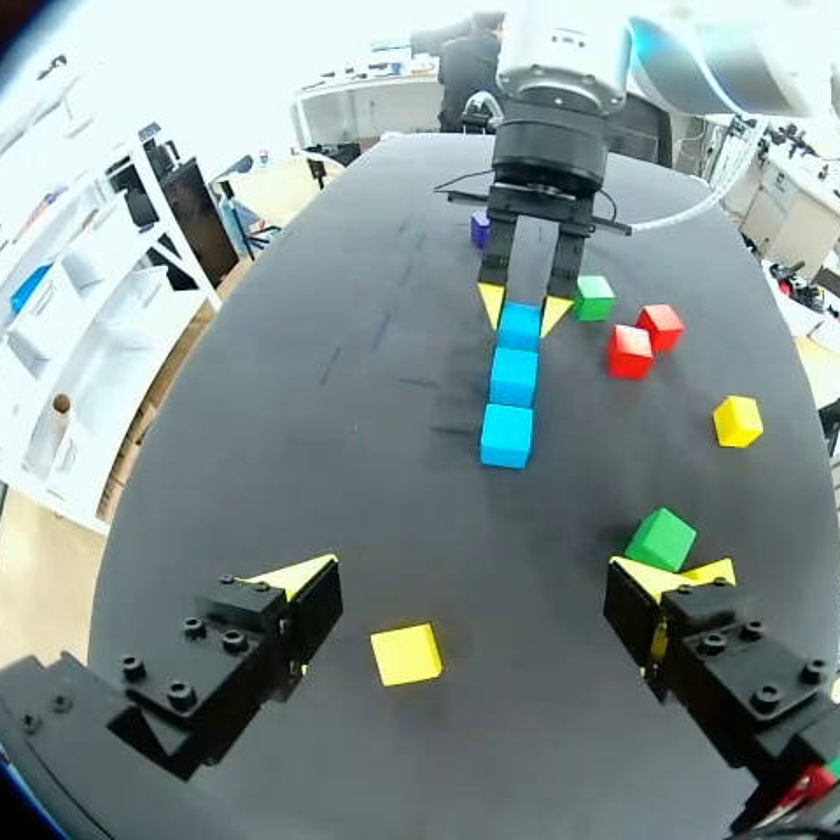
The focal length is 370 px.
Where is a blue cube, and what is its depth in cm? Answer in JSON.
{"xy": [508, 427], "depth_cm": 22.9}
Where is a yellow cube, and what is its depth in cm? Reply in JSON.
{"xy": [406, 655], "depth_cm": 16.4}
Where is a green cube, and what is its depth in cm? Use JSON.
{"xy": [592, 289], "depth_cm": 29.2}
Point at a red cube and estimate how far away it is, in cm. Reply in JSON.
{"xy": [632, 357], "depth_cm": 26.2}
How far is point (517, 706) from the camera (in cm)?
17.3
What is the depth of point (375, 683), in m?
0.179
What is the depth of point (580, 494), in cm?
23.9
